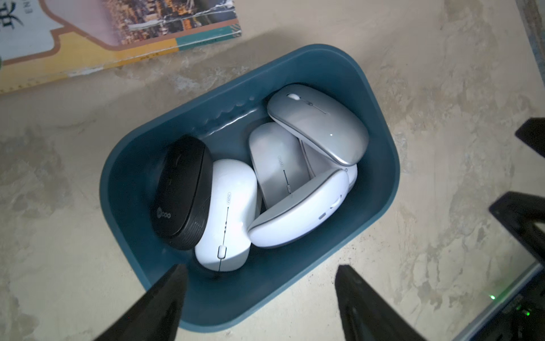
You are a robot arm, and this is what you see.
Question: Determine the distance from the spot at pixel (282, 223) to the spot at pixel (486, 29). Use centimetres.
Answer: 44.4 cm

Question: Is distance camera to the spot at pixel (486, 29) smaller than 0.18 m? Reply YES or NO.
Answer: NO

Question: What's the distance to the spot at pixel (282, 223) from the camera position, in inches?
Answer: 6.8 in

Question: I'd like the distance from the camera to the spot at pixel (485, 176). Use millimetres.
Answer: 304 mm

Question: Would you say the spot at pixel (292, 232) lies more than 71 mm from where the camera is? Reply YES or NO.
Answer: YES

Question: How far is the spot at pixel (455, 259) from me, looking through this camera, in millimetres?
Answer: 289 mm

